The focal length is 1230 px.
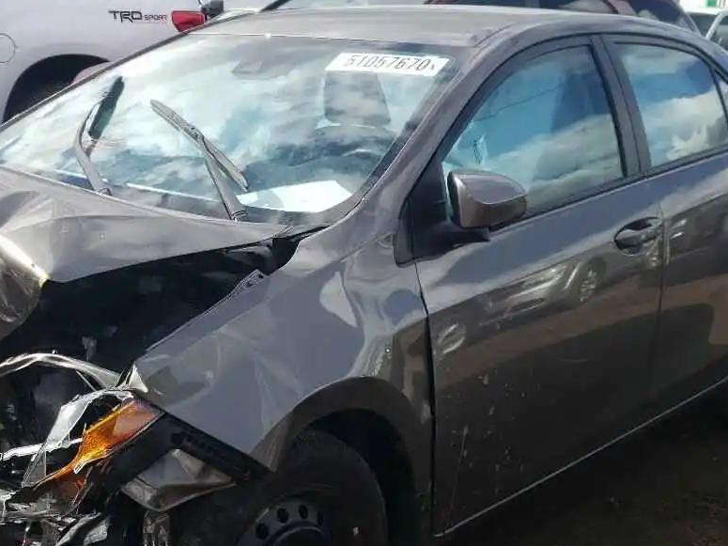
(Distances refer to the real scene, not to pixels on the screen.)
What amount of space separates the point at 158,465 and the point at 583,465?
2133mm

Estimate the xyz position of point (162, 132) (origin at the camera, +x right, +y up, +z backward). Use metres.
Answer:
(-0.63, 0.44, -3.84)

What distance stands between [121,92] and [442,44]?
1125mm

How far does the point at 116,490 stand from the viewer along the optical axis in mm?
2606

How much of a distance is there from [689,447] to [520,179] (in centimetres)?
212

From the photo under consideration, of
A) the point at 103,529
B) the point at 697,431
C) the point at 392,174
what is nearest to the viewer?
the point at 103,529

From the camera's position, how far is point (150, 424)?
103 inches

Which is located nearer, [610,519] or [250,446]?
[250,446]

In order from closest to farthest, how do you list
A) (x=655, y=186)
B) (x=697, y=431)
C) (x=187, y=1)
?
(x=655, y=186) < (x=697, y=431) < (x=187, y=1)

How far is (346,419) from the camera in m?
3.19

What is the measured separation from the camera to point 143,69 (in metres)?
4.32

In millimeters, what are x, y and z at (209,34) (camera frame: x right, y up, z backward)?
(-556, 852, -4428)

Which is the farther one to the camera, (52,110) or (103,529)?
(52,110)

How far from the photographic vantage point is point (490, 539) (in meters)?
4.38

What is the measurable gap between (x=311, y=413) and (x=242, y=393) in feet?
0.75

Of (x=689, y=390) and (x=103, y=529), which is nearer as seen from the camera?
(x=103, y=529)

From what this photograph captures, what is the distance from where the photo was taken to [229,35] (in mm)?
4312

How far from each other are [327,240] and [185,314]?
0.42 metres

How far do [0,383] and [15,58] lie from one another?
18.8 ft

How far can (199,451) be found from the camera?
2678 millimetres

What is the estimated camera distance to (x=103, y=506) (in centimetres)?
265

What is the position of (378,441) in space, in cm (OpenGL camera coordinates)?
(4, -45, -332)

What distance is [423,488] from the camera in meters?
3.40
